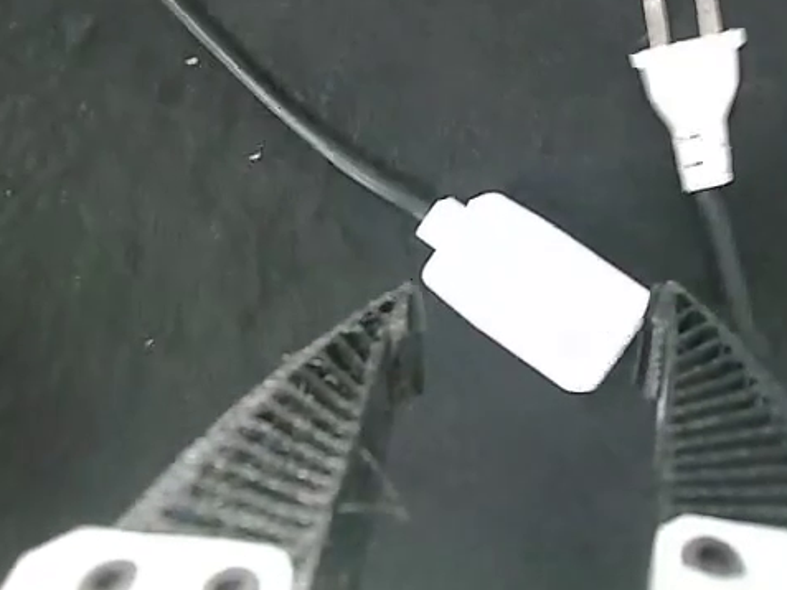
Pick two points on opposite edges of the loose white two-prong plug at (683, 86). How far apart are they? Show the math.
True size ~ 2.4 cm
Endpoints: (650, 100), (737, 65)
Apparent size = sqrt((737 - 650)**2 + (100 - 65)**2) = 94 px
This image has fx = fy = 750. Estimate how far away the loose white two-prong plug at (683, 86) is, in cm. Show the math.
Distance = focal length * true size / apparent size = 750 * 2.4 / 94 = 19.1 cm
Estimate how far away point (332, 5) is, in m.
0.197
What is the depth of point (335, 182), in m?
0.199
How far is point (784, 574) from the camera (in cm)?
7.2
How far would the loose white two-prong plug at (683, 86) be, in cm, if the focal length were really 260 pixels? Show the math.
Distance = focal length * true size / apparent size = 260 * 2.4 / 94 = 6.6 cm
